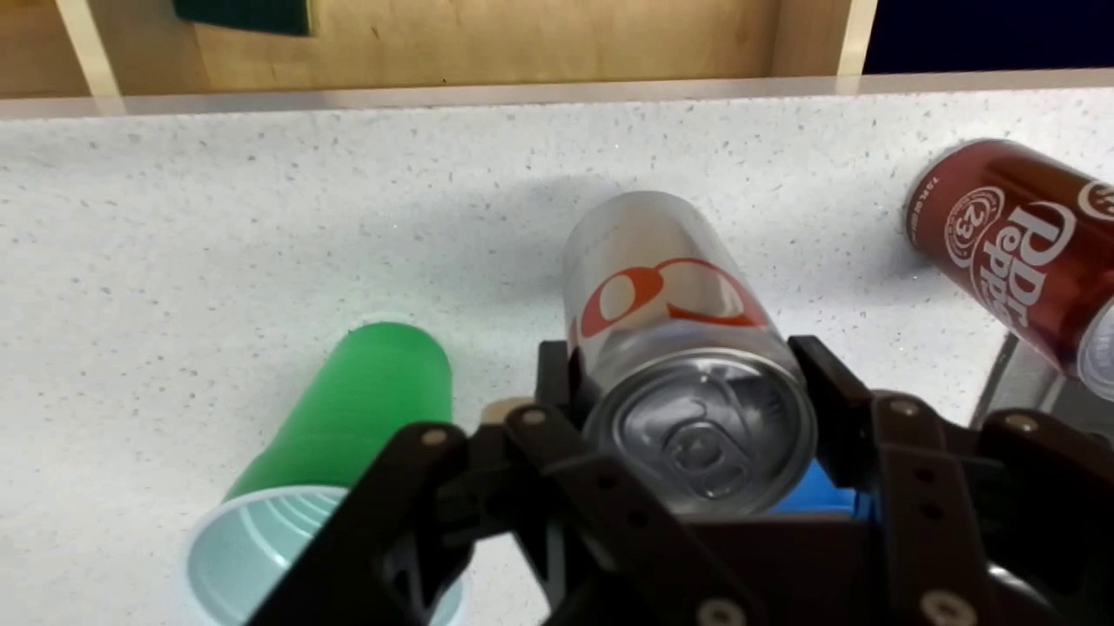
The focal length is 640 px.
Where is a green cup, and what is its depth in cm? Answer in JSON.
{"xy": [380, 389], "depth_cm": 25.2}
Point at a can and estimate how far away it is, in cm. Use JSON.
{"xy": [690, 394], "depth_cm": 14.2}
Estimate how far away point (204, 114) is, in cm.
24.6
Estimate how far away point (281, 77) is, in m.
0.39
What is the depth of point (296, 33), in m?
0.36
